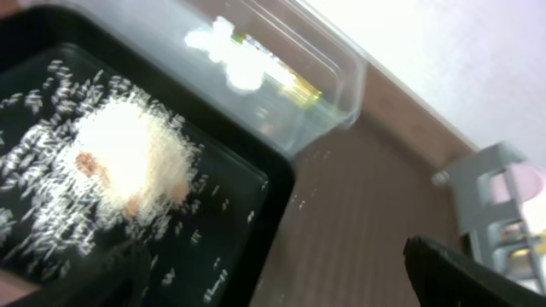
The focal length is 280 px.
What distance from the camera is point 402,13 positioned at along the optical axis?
519 millimetres

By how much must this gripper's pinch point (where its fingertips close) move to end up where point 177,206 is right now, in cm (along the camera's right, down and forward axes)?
(-8.6, 1.3, 15.3)

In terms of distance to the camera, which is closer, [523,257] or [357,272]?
[357,272]

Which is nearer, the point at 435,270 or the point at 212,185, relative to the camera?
the point at 435,270

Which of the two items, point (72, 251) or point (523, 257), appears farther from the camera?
point (523, 257)

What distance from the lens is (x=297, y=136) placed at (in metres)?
0.30

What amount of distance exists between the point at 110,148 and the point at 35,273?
103 mm

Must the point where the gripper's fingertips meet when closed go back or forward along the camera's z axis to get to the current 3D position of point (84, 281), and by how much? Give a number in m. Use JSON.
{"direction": "back", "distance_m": 0.029}

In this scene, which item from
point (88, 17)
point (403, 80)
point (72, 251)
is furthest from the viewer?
point (403, 80)

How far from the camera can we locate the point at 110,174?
23.1 centimetres

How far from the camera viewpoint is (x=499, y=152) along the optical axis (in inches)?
18.29

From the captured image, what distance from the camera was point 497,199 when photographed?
42.7 centimetres

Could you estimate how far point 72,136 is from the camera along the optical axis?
230mm

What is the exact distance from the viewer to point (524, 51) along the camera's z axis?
1.653 ft

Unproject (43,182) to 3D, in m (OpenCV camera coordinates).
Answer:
(-0.173, 0.022, 0.206)

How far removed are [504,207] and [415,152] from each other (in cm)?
15.4

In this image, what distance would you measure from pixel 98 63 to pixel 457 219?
1.823 ft

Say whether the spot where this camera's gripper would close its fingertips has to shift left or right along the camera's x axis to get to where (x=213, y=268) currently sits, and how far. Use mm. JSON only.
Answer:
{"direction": "left", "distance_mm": 52}

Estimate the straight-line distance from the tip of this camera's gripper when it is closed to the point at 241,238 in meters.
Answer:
0.18

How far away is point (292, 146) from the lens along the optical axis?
31.3 centimetres

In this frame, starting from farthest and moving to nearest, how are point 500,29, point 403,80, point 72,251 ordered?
point 403,80
point 500,29
point 72,251

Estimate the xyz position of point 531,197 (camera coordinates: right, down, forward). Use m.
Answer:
(0.380, 0.064, 0.406)

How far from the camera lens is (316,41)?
0.46 metres

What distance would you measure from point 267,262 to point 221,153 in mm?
121

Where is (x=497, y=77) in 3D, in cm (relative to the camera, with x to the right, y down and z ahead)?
(44.6, -15.4, 54.7)

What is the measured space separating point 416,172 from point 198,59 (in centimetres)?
39.7
